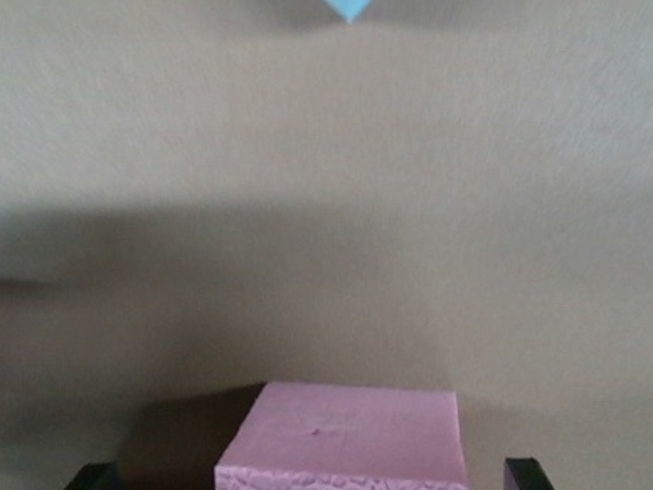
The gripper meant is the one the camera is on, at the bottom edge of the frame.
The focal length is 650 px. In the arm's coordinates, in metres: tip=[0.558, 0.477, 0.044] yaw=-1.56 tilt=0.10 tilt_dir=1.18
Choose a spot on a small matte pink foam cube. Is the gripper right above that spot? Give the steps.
Small matte pink foam cube: pixel (342, 480)
Going straight down, the gripper lands at: (312, 472)
Offset right in the picture ≈ 0.010 m
Offset up in the picture ≈ 0.007 m
Picture right, in the arm's axes = (cos(yaw), sin(yaw)) = (cos(-1.56), sin(-1.56)) = (0.011, -1.000)
Picture up, in the arm's axes = (-sin(yaw), cos(yaw)) = (1.000, 0.011)
Move = offset right * picture right + offset up * picture up = 0.010 * (0.011, -1.000) + 0.007 * (1.000, 0.011) = (0.007, -0.010) m
Target = tip + move = (0.558, 0.477) + (0.007, -0.010) = (0.565, 0.467) m
Length of the move = sqrt(0.007^2 + (-0.010)^2) = 0.012 m
Lined up (within 0.02 m)? 0.012 < 0.02, so yes
